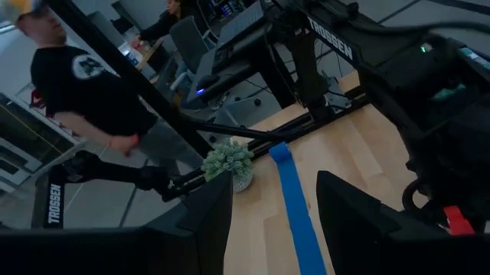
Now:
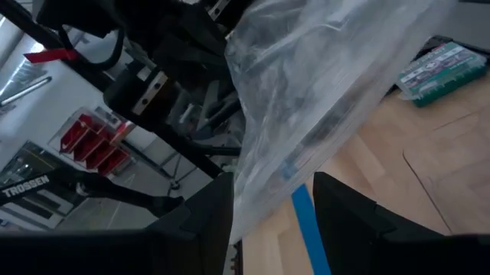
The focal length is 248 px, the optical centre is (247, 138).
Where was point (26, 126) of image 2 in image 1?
out of view
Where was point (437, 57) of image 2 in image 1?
hidden
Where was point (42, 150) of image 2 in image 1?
[9, 100]
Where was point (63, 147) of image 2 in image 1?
[34, 100]
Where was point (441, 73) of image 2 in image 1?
hidden
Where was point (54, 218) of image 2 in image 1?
[20, 174]
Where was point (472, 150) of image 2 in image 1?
hidden
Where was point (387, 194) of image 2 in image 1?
[381, 193]
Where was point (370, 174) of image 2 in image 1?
[365, 171]
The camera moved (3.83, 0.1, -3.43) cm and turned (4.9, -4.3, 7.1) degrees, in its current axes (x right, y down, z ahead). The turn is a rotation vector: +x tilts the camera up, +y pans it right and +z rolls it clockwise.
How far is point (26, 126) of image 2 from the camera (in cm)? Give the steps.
Same point in image 1: out of view, so can't triangulate
Depth by eye ≈ 446.7 cm
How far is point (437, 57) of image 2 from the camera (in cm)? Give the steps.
Same point in image 1: hidden, so can't triangulate
Depth by eye ≈ 57.9 cm
